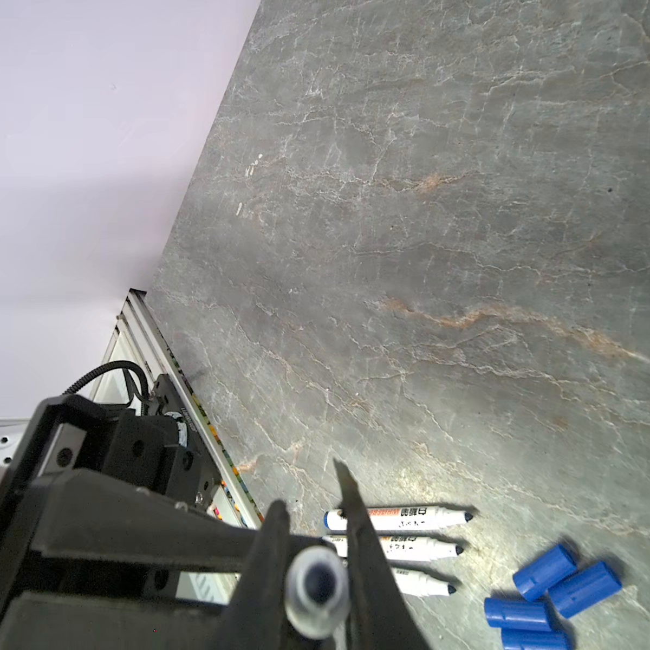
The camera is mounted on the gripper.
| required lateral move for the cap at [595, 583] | Right |
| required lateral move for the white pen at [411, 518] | Right |
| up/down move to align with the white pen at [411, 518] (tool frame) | Down by 15 cm |
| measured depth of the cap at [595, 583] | 19 cm |
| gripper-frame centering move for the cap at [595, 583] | Right by 15 cm, then down by 12 cm |
